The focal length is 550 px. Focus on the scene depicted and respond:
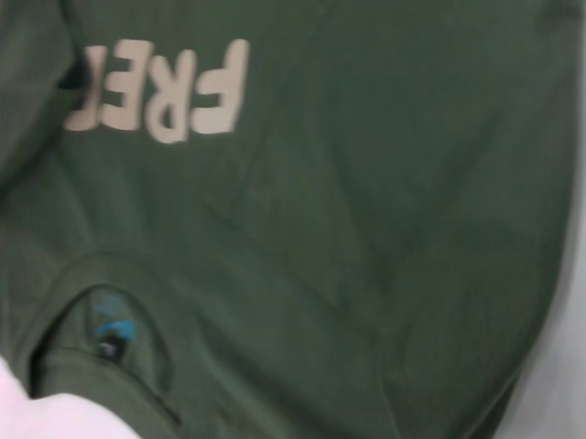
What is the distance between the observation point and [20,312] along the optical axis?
1.257ft

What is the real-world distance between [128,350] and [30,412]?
0.12 meters

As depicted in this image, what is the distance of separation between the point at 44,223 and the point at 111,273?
0.267 ft

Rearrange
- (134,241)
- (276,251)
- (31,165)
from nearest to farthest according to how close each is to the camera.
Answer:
(276,251) < (134,241) < (31,165)

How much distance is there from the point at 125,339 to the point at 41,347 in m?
0.09

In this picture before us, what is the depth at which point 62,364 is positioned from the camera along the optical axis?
13.72 inches

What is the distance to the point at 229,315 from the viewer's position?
10.65 inches

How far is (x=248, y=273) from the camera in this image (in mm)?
266

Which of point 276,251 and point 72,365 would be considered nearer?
point 276,251

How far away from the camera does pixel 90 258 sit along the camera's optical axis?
340 millimetres

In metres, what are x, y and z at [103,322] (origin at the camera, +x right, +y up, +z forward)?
(-0.114, -0.059, 0.328)

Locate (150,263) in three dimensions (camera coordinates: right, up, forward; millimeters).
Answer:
(-82, -23, 308)

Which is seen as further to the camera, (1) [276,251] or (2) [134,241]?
(2) [134,241]

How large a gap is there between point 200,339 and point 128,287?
64 millimetres

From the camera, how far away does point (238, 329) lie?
0.874 ft

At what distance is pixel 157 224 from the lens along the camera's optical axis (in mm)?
308

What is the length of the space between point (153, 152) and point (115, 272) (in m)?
0.07

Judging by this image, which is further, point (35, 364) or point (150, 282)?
point (35, 364)

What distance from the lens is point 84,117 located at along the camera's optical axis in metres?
0.36

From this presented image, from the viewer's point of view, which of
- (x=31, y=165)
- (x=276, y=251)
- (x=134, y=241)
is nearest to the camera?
(x=276, y=251)

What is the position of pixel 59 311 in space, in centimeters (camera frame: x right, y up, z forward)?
(-15.0, -5.6, 35.3)

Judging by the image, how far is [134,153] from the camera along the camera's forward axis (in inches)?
12.78

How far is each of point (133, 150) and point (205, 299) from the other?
0.10 meters
